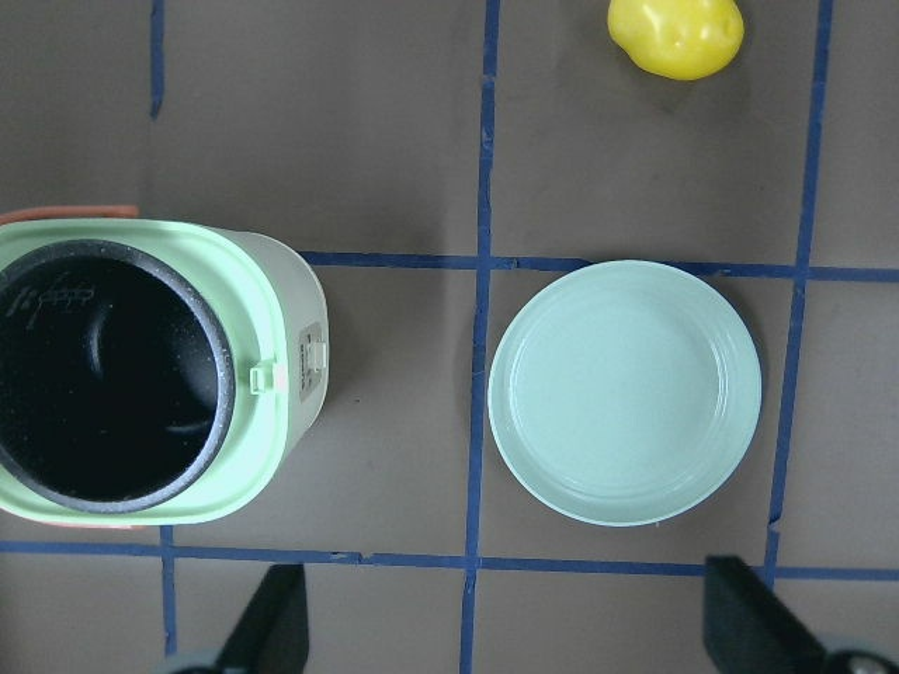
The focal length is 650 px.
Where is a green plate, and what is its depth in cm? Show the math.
Location: (625, 389)
Opposite edges: (488, 393), (760, 393)
Span in pixels = 760 - 488 = 272 px
True span ≈ 20.2 cm
Distance = focal length × true span / span in pixels = 650 × 20.2 / 272 = 48.3 cm
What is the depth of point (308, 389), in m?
0.40
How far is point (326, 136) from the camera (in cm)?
48.1
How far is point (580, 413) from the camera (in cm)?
49.6
